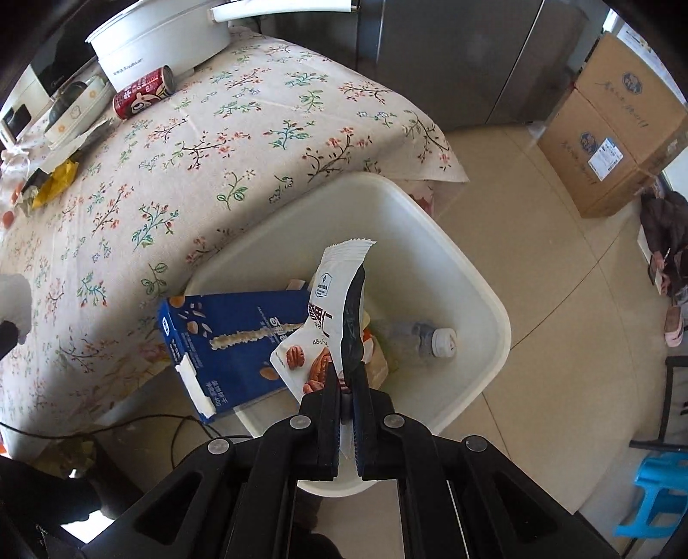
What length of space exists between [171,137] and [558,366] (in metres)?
0.771

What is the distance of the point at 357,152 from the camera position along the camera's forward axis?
0.184m

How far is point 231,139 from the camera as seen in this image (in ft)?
0.586

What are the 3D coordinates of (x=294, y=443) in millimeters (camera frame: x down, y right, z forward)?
(41, -15, 69)

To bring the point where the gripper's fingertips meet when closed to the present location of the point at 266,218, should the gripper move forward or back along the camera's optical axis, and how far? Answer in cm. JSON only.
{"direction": "forward", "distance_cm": 6.4}

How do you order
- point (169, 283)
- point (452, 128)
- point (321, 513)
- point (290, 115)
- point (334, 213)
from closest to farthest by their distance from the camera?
point (169, 283), point (290, 115), point (334, 213), point (321, 513), point (452, 128)

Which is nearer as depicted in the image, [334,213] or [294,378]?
[294,378]

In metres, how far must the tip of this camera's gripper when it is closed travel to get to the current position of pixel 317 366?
0.018

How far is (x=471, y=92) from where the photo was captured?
422mm

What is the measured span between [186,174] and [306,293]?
0.600 ft

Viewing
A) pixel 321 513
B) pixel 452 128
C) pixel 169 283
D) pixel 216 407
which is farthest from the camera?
pixel 452 128

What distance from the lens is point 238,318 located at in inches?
7.78

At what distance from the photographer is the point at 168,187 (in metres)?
0.165

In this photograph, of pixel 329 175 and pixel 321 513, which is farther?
pixel 321 513

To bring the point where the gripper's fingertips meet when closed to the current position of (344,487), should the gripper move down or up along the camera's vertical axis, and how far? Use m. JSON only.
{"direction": "down", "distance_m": 0.100}

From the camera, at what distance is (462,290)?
0.733 feet

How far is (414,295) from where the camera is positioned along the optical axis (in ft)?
0.961

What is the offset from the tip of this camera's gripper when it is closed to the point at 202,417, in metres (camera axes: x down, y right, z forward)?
(0.036, -0.091, 0.009)

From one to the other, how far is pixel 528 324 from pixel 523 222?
0.846ft

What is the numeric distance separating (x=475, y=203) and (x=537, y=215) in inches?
8.17

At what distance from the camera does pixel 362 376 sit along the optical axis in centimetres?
10.6

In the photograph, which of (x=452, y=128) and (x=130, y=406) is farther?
(x=452, y=128)

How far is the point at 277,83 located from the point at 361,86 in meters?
0.091

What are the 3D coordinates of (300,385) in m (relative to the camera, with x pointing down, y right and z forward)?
(0.045, -0.024, 0.137)

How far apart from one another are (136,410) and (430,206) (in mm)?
649

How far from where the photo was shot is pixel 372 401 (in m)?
0.092

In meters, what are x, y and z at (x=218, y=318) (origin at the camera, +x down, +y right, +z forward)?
(0.012, -0.095, 0.182)
